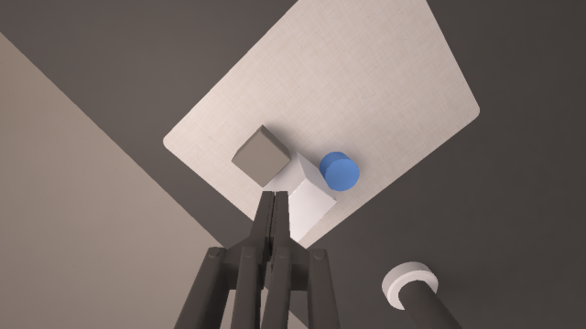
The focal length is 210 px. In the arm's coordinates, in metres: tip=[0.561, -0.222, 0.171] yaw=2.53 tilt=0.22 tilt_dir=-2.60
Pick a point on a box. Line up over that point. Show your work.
Box: pixel (303, 194)
Where the gripper would land: (274, 157)
Error right in the image: about 0.025 m
Error up in the image: about -0.020 m
Image right, in the arm's axes = (cos(yaw), sin(yaw)) = (cos(2.53), sin(2.53)) = (-0.819, 0.574)
Image up, in the arm's axes = (-sin(yaw), cos(yaw)) = (-0.574, -0.819)
Move = error right * image right + error up * image up = 0.025 * (-0.819, 0.574) + (-0.020) * (-0.574, -0.819) = (-0.009, 0.031) m
Goal = tip + move = (0.561, -0.222) + (-0.009, 0.031) = (0.552, -0.191) m
Length of the move = sqrt((-0.009)^2 + 0.031^2) = 0.032 m
Lined up already (within 0.02 m)? 0.032 >= 0.02, so no
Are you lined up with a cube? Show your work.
Cube: pixel (262, 156)
Where the gripper would land: (274, 157)
Error right in the image: about -0.013 m
Error up in the image: about 0.002 m
Image right, in the arm's axes = (cos(yaw), sin(yaw)) = (cos(2.53), sin(2.53)) = (-0.819, 0.574)
Image up, in the arm's axes = (-sin(yaw), cos(yaw)) = (-0.574, -0.819)
Move = error right * image right + error up * image up = -0.013 * (-0.819, 0.574) + 0.002 * (-0.574, -0.819) = (0.009, -0.009) m
Goal = tip + move = (0.561, -0.222) + (0.009, -0.009) = (0.570, -0.231) m
Length of the move = sqrt(0.009^2 + (-0.009)^2) = 0.013 m
Lined up (within 0.02 m)? 0.013 < 0.02, so yes
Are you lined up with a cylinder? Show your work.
Cylinder: pixel (339, 171)
Where the gripper would land: (274, 157)
Error right in the image: about 0.077 m
Error up in the image: about -0.022 m
Image right, in the arm's axes = (cos(yaw), sin(yaw)) = (cos(2.53), sin(2.53)) = (-0.819, 0.574)
Image up, in the arm's axes = (-sin(yaw), cos(yaw)) = (-0.574, -0.819)
Move = error right * image right + error up * image up = 0.077 * (-0.819, 0.574) + (-0.022) * (-0.574, -0.819) = (-0.050, 0.062) m
Goal = tip + move = (0.561, -0.222) + (-0.050, 0.062) = (0.511, -0.160) m
Length of the move = sqrt((-0.050)^2 + 0.062^2) = 0.080 m
Lined up (within 0.02 m)? 0.080 >= 0.02, so no
